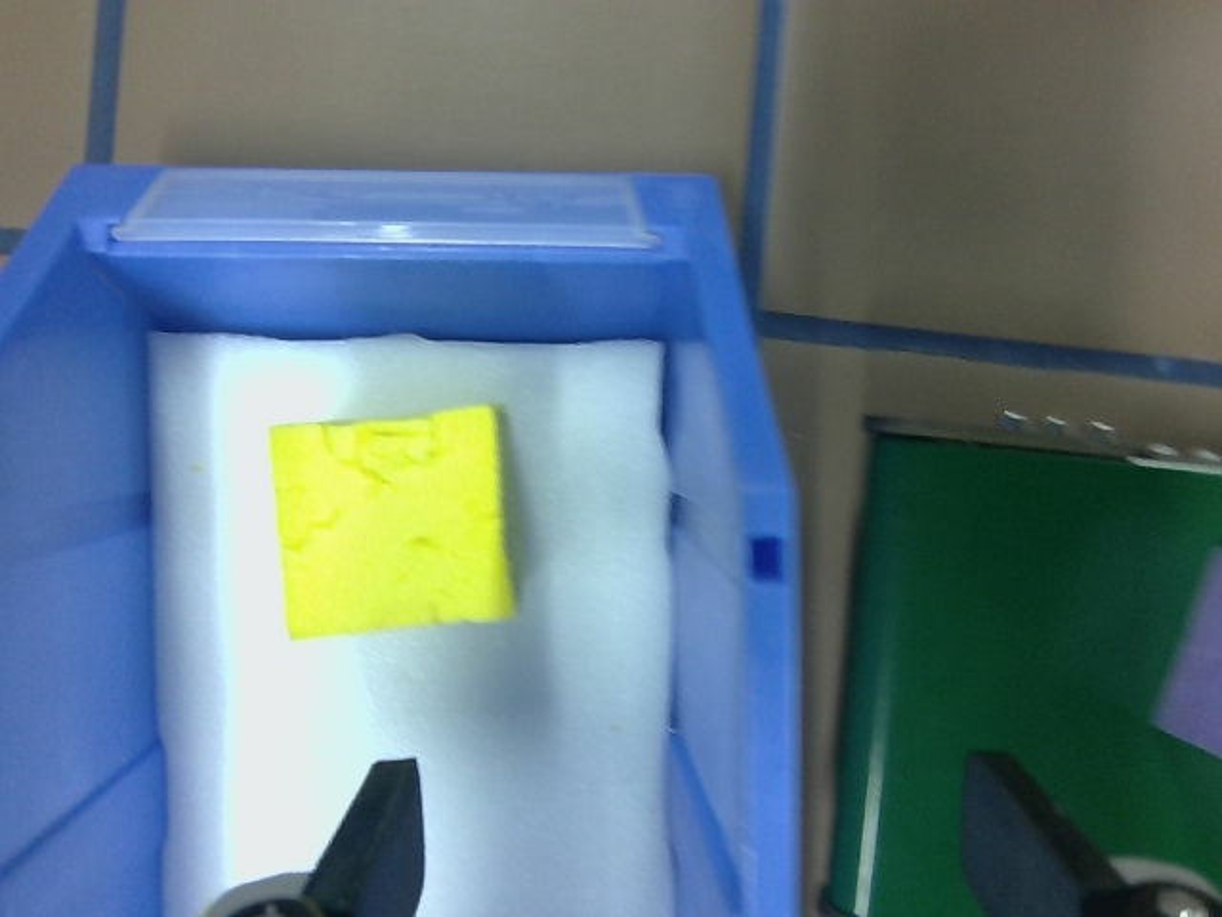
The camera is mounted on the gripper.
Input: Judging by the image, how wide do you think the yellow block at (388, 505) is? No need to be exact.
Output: Probably around 6 centimeters.
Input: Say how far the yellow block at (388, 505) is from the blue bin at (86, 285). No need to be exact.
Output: Somewhere around 11 centimeters.
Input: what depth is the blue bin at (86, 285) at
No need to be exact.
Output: 25 centimeters.
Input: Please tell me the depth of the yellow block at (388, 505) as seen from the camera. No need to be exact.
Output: Maybe 24 centimeters.
